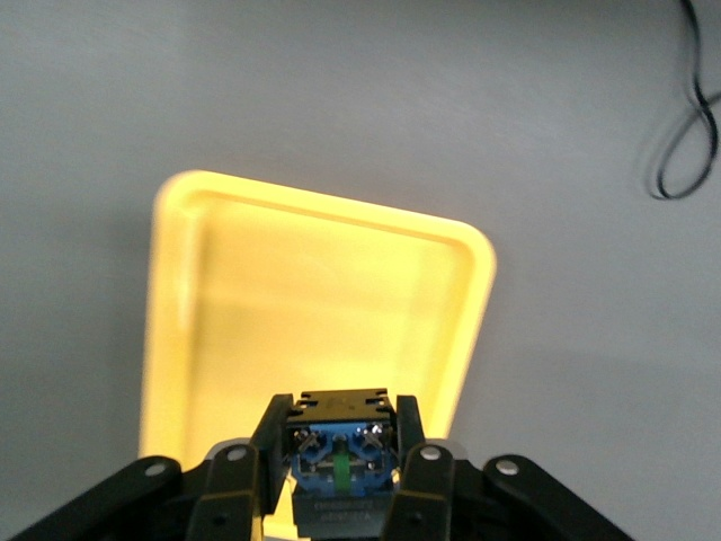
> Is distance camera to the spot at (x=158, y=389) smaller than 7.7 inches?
no
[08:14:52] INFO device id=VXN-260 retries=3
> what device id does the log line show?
the device id is VXN-260.
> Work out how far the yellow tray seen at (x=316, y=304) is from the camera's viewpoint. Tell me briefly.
Maybe 15.1 inches.
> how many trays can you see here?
there's just one tray.
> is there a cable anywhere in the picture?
yes, there's a thin black one looping in the top right corner.
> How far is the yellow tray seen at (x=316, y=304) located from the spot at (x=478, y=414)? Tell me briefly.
Just about 7.4 inches.
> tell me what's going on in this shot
a shallow yellow tray with rounded corners sits on a plain grey surface, and it looks empty where it can be seen. black gripper parts with some blue and green in the middle cover its lower end. a thin dark cord curls in the upper right.
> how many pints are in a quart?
two pints
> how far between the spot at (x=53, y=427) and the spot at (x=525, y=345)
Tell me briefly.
About 18.0 inches, straight-line.
